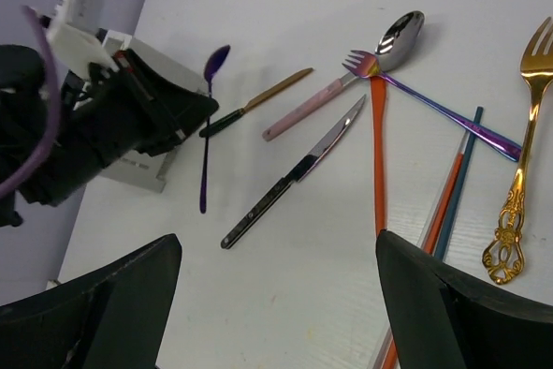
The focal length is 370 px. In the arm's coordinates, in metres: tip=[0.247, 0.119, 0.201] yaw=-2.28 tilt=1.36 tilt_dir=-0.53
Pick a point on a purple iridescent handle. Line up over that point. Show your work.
Purple iridescent handle: pixel (448, 114)
Going straight down, the gripper lands at: (437, 291)
Gap right in the picture ~ 0.037 m
Gap up in the picture ~ 0.135 m
Picture right, in the arm's axes = (cos(yaw), sin(yaw)) = (cos(-2.28), sin(-2.28)) = (-0.651, -0.759)
Picture up, in the arm's axes = (-sin(yaw), cos(yaw)) = (0.759, -0.651)
Move = gap right * picture right + gap up * picture up = 0.037 * (-0.651, -0.759) + 0.135 * (0.759, -0.651) = (0.078, -0.116) m
Target = tip + move = (0.247, 0.119) + (0.078, -0.116) = (0.325, 0.003) m
Length of the move = sqrt(0.078**2 + (-0.116)**2) = 0.140 m
Lined up before the move (within 0.02 m)? 0.140 >= 0.02, so no
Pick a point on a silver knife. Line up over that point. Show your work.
Silver knife: pixel (293, 173)
Going straight down, the gripper lands at: (437, 291)
Gap right in the picture ~ -0.126 m
Gap up in the picture ~ 0.134 m
Picture right, in the arm's axes = (cos(yaw), sin(yaw)) = (cos(-2.28), sin(-2.28)) = (-0.651, -0.759)
Picture up, in the arm's axes = (-sin(yaw), cos(yaw)) = (0.759, -0.651)
Move = gap right * picture right + gap up * picture up = -0.126 * (-0.651, -0.759) + 0.134 * (0.759, -0.651) = (0.184, 0.008) m
Target = tip + move = (0.247, 0.119) + (0.184, 0.008) = (0.431, 0.127) m
Length of the move = sqrt(0.184**2 + 0.008**2) = 0.184 m
Lined up before the move (within 0.02 m)? 0.184 >= 0.02, so no
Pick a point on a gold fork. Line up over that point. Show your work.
Gold fork: pixel (527, 142)
Going straight down, the gripper lands at: (437, 291)
Gap right in the picture ~ 0.083 m
Gap up in the picture ~ 0.088 m
Picture right, in the arm's axes = (cos(yaw), sin(yaw)) = (cos(-2.28), sin(-2.28)) = (-0.651, -0.759)
Picture up, in the arm's axes = (-sin(yaw), cos(yaw)) = (0.759, -0.651)
Move = gap right * picture right + gap up * picture up = 0.083 * (-0.651, -0.759) + 0.088 * (0.759, -0.651) = (0.013, -0.120) m
Target = tip + move = (0.247, 0.119) + (0.013, -0.120) = (0.260, -0.001) m
Length of the move = sqrt(0.013**2 + (-0.120)**2) = 0.121 m
Lined up before the move (within 0.02 m)? 0.121 >= 0.02, so no
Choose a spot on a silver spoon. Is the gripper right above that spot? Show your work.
Silver spoon: pixel (401, 33)
Going straight down, the gripper lands at: (437, 291)
Gap right in the picture ~ 0.020 m, after correcting for the viewing angle (in raw pixels, the point is left of the landing spot)
Gap up in the picture ~ 0.215 m
Picture right, in the arm's axes = (cos(yaw), sin(yaw)) = (cos(-2.28), sin(-2.28)) = (-0.651, -0.759)
Picture up, in the arm's axes = (-sin(yaw), cos(yaw)) = (0.759, -0.651)
Move = gap right * picture right + gap up * picture up = 0.020 * (-0.651, -0.759) + 0.215 * (0.759, -0.651) = (0.150, -0.155) m
Target = tip + move = (0.247, 0.119) + (0.150, -0.155) = (0.397, -0.036) m
Length of the move = sqrt(0.150**2 + (-0.155)**2) = 0.216 m
Lined up (within 0.02 m)? 0.216 >= 0.02, so no
